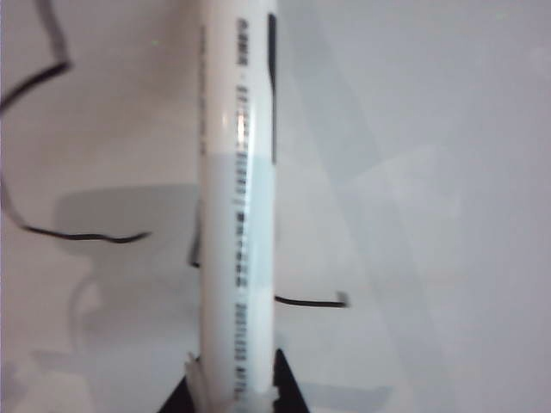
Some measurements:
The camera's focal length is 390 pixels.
1. What's the distance from my viewpoint to the surface at (20, 211)? Write numbers in words.
One hundred fifty-nine millimetres
2. Which is nearer to us in this shot, the surface at (221, 343) or the surface at (81, 250)?
The surface at (221, 343)
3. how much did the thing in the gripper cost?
Can't tell from the photo
4. Distance of the white marker pen seen at (237, 215) from the lens? Write numbers in words.
Seventy-three millimetres
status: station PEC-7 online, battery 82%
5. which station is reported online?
The station online is PEC-7.
6. Is the surface at (268, 206) less than 58 millimetres away from where the picture was taken?
No
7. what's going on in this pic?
A white, pen-like cylinder with dark printed text is held in dark gripper jaws in front of a pale surface with black lines and shadows on it.
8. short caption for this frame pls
Gripper view over a marked whiteboard
